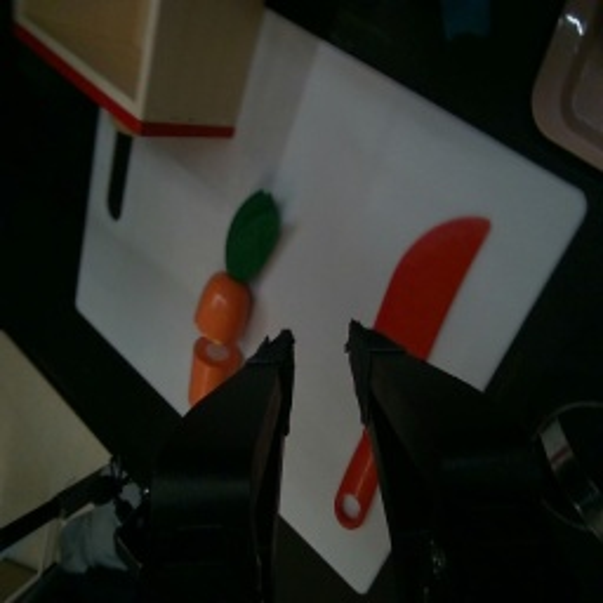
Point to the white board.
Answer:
[448,142]

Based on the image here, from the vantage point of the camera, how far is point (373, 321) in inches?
8.91

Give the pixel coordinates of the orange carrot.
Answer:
[217, 335]

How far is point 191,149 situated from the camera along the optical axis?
0.259 meters

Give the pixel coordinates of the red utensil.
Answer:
[413,295]

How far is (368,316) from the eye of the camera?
8.93 inches
